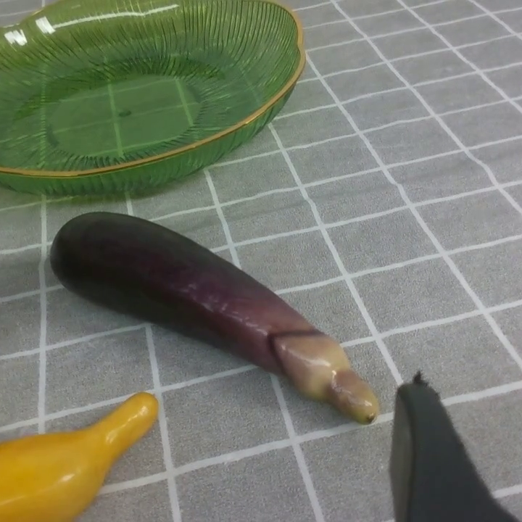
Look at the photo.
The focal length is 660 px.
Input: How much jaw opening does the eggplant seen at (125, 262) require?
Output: 3.3 centimetres.
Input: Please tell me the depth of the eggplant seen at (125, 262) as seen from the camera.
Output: 28.2 centimetres.
